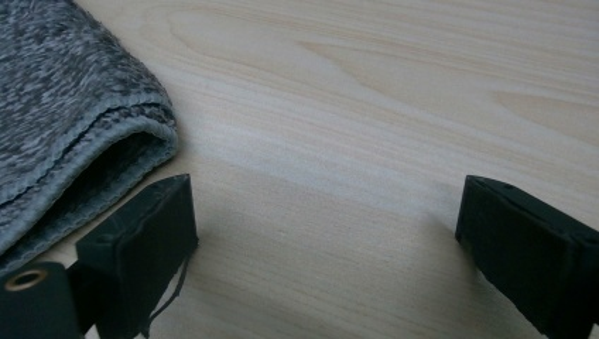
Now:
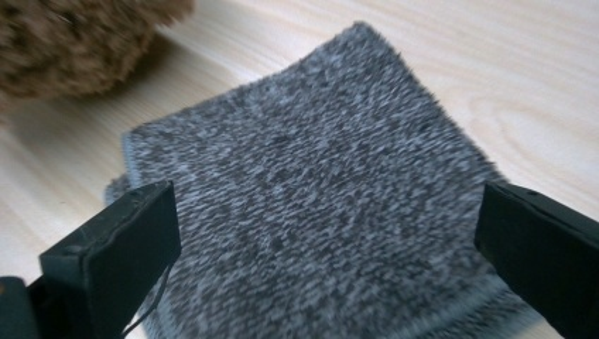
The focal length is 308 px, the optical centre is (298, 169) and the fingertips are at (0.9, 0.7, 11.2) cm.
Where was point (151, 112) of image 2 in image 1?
out of view
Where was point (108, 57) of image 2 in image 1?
out of view
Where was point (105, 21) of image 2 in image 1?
out of view
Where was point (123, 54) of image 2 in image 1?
out of view
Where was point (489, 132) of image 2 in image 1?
[157, 32]
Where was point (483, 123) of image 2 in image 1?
[153, 26]
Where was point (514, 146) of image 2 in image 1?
[180, 38]
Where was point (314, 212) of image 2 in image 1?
out of view
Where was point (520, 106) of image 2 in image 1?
[192, 6]
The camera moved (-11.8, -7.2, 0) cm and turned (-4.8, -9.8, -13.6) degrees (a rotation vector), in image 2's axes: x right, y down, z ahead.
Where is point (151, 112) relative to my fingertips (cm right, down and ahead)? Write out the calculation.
Same point in image 1: out of view, so can't triangulate
Depth by eye ≈ 16.6 cm
Right of the camera = (x - centre x) · depth / focal length = (151 - 298) · 16.6 / 308 = -7.9 cm
Down from the camera = (y - centre y) · depth / focal length = (112 - 169) · 16.6 / 308 = -3.1 cm
From the fingertips = (right, down, depth) - fingertips = (-7.9, -3.1, 16.6) - (0.9, 0.7, 11.2) = (-8.8, -3.8, 5.4) cm
Between the fingers? no
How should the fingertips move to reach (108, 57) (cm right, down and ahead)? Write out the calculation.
Same point in image 1: out of view, so can't triangulate
Depth by eye ≈ 13.0 cm
Right of the camera = (x - centre x) · depth / focal length = (108 - 298) · 13.0 / 308 = -8.0 cm
Down from the camera = (y - centre y) · depth / focal length = (57 - 169) · 13.0 / 308 = -4.7 cm
From the fingertips = (right, down, depth) - fingertips = (-8.0, -4.7, 13.0) - (0.9, 0.7, 11.2) = (-8.9, -5.4, 1.8) cm
Between the fingers? no
